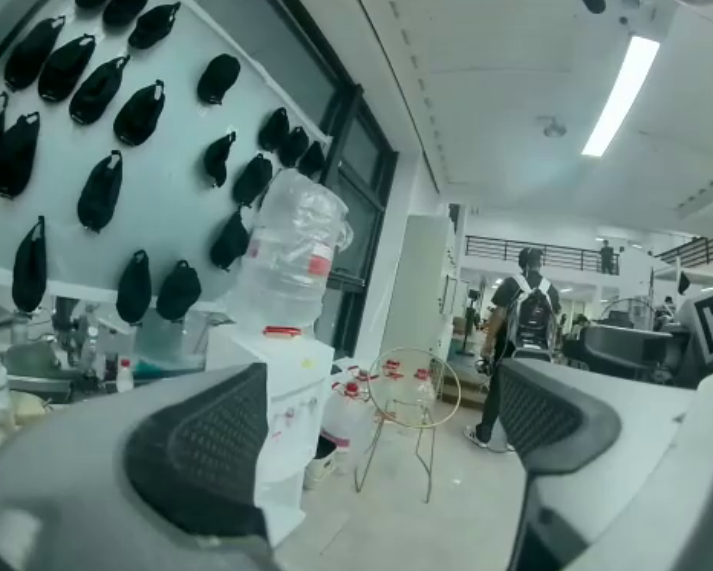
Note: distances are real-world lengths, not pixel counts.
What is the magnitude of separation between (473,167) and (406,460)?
3.24 metres

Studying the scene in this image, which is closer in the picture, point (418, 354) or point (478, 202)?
point (418, 354)

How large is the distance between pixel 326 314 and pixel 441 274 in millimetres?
1092

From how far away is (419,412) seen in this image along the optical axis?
1693 millimetres

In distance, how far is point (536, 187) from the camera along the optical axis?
8.072 ft

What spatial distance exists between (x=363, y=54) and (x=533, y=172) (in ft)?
8.09

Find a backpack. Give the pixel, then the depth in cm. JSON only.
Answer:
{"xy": [527, 332], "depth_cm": 143.4}

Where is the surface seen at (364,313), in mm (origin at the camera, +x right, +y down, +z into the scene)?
(79, 267, 2245)

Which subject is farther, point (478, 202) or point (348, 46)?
point (478, 202)

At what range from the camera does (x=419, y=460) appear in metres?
1.38

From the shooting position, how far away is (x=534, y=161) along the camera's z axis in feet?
6.56

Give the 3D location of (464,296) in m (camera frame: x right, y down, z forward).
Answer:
(1.205, 0.142, 2.437)

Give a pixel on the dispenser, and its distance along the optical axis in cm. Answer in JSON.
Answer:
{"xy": [286, 401], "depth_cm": 62.4}

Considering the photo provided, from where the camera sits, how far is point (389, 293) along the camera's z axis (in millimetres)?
2161

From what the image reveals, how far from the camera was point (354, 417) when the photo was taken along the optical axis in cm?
118.4

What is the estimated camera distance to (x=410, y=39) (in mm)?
1126

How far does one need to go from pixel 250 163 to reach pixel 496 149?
257.4 cm

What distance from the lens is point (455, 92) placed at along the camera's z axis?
1.52 metres
